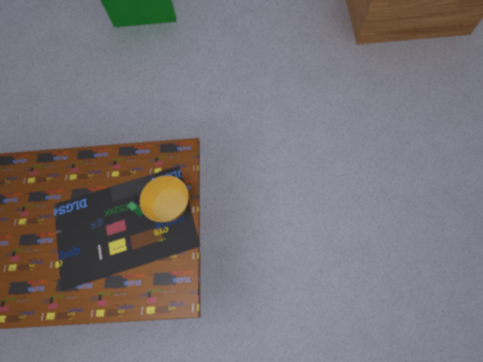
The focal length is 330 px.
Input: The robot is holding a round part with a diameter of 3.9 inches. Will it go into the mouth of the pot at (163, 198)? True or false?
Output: True.
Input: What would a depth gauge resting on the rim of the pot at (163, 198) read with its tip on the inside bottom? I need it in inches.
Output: 2.6
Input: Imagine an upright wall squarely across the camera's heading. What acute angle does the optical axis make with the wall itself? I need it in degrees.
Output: 23
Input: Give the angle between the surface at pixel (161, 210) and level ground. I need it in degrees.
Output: 0
